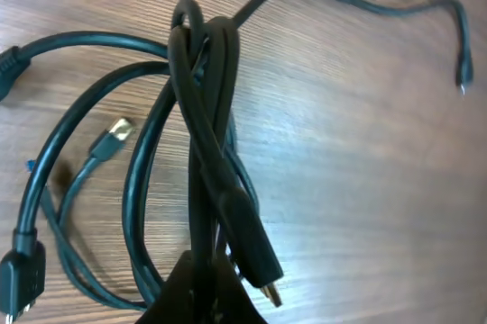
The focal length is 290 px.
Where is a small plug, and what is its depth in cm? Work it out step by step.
Position in the image: (108, 144)
Edges: (96, 157), (128, 121)
Apparent size = sqrt((128 - 96)**2 + (157 - 121)**2) = 48 px
True size ~ 3.2 cm
Distance = focal length * true size / apparent size = 290 * 3.2 / 48 = 19.3 cm
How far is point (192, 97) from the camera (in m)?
0.08
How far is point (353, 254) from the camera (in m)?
0.36
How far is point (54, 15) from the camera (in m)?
0.16
